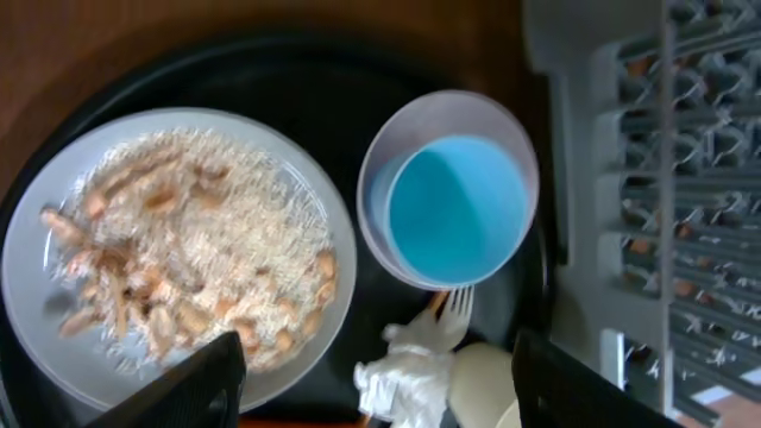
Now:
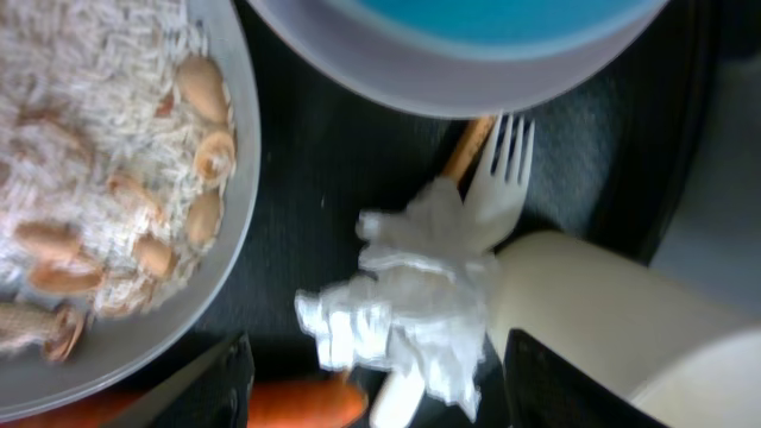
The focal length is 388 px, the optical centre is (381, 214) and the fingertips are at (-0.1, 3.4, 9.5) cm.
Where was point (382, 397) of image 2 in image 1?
out of view
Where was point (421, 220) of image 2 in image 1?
[416, 331]
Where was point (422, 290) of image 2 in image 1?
[418, 364]
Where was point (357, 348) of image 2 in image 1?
[375, 403]
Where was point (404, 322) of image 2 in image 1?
[408, 379]
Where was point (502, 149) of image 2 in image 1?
[457, 298]
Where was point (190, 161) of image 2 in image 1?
[312, 294]
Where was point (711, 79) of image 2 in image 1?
[554, 271]
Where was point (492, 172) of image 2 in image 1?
[452, 309]
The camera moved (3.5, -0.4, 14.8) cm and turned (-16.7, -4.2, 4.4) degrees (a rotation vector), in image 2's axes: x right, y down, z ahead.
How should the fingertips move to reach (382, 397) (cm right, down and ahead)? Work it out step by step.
In image 1: out of view, so can't triangulate
Depth by eye ≈ 18.1 cm
Right of the camera = (x − centre x) × depth ÷ focal length = (382 − 381) × 18.1 ÷ 388 = 0.0 cm
Down from the camera = (y − centre y) × depth ÷ focal length = (397 − 214) × 18.1 ÷ 388 = 8.5 cm
From the fingertips = (right, down, depth) − fingertips = (0.0, 8.5, 18.1) − (-0.1, 3.4, 9.5) = (0.1, 5.1, 8.6) cm
Between the fingers? no
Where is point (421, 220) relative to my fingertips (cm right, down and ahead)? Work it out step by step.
In image 1: (416, 331)
Lens distortion: small
With the camera's turn undone = (416, 331) rotated by (16.7, 4.2, -4.4) degrees = (447, 211)
Parallax in x = 447 − 421 = 26 px
Pixels from centre = 447 − 381 = 66 px
Depth = (focal length × move right − pixels from centre × move ahead) ÷ parallax = (388 × 3.5 − 66 × 14.8) ÷ 26 = (1358 − 976.8) ÷ 26 = 381.2 ÷ 26 = 14.7 cm
Right of the camera = (x − centre x) × depth ÷ focal length = (421 − 381) × 14.7 ÷ 388 = 1.5 cm
Down from the camera = (y − centre y) × depth ÷ focal length = (220 − 214) × 14.7 ÷ 388 = 0.2 cm
From the fingertips = (right, down, depth) − fingertips = (1.5, 0.2, 14.7) − (-0.1, 3.4, 9.5) = (1.6, -3.2, 5.2) cm
Between the fingers? no
